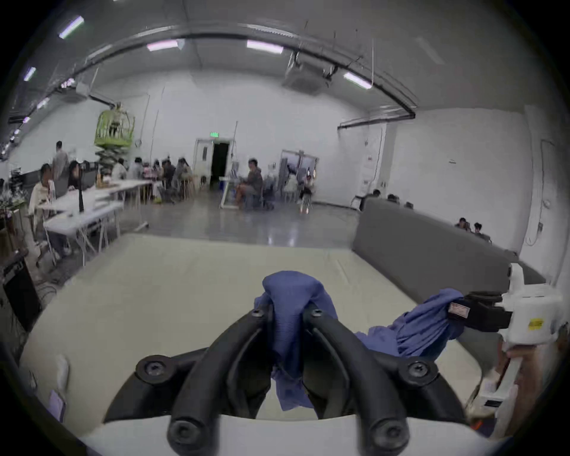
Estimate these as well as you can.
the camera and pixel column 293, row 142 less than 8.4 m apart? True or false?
True
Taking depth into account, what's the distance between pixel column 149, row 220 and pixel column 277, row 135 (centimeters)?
557.5
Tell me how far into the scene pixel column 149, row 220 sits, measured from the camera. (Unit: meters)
2.503
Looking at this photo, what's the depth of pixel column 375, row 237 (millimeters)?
1182
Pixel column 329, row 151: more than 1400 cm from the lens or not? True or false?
False
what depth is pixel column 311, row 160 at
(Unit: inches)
270.2
